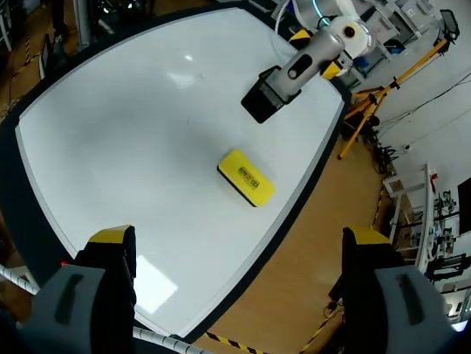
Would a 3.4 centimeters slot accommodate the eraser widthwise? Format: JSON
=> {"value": false}
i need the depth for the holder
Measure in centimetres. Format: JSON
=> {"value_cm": 37.0}
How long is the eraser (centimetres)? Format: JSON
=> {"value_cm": 11.2}
